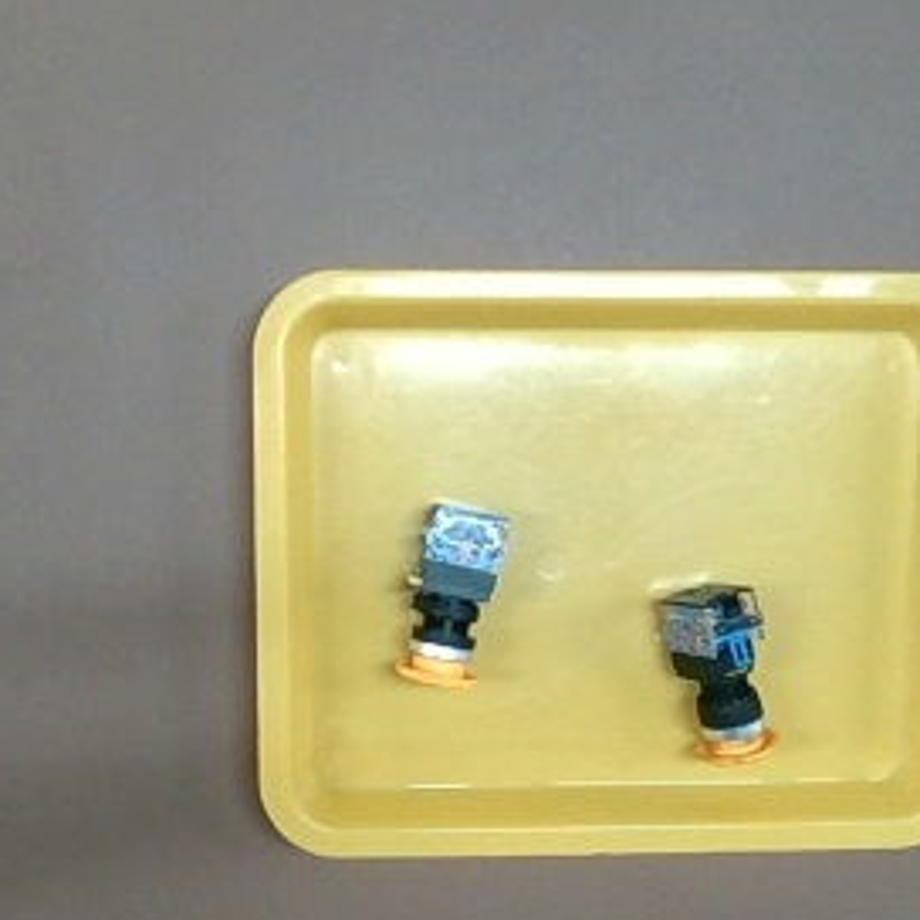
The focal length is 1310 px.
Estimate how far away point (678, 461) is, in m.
0.61
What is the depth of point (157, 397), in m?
0.60
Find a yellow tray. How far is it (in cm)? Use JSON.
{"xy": [779, 434], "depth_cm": 60.9}
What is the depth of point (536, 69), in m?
0.58
